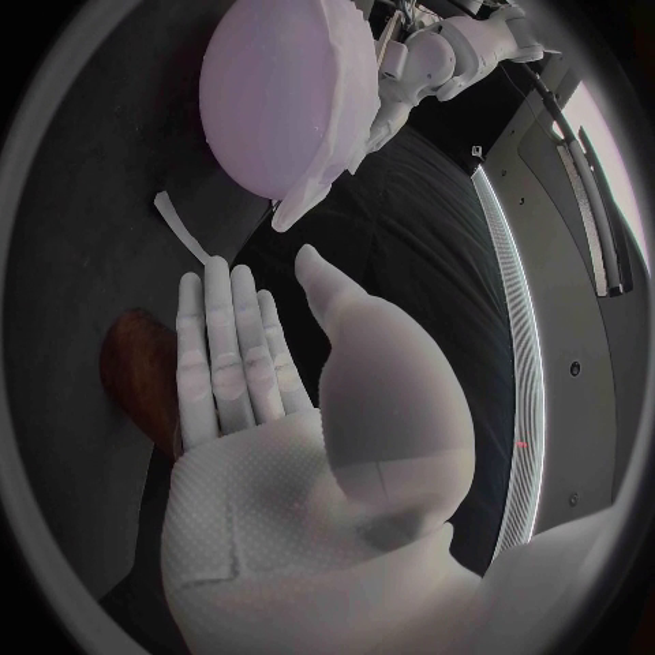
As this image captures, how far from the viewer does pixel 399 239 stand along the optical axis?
2.812ft

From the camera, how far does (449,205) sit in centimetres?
114.3

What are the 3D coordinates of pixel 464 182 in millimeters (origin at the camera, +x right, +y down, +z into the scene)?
(1607, -1304, 1454)

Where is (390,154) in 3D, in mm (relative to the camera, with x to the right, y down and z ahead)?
(537, -1067, 1132)

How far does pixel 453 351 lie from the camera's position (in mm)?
771

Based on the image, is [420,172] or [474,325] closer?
[474,325]

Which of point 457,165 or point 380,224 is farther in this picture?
point 457,165

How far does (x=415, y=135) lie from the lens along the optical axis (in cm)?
145.5

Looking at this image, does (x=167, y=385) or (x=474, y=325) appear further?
(x=474, y=325)

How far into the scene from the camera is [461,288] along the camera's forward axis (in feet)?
2.946

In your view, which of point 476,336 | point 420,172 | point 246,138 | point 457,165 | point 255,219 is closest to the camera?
point 246,138

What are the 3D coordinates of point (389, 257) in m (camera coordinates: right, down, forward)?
(0.318, -0.261, 0.806)

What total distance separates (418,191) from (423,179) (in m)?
0.234

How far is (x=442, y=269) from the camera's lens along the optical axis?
2.920ft

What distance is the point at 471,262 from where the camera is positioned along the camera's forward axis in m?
1.005

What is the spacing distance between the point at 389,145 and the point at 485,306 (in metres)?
1.239

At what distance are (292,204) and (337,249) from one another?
2.050 feet

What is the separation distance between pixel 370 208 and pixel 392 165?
54.0cm

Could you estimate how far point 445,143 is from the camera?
1509 millimetres

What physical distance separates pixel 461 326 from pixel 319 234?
0.826 meters

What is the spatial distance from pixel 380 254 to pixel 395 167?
768 mm

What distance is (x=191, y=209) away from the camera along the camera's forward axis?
0.168 metres

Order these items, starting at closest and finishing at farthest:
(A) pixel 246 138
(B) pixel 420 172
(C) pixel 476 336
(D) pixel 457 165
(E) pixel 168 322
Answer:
(A) pixel 246 138 < (E) pixel 168 322 < (C) pixel 476 336 < (B) pixel 420 172 < (D) pixel 457 165
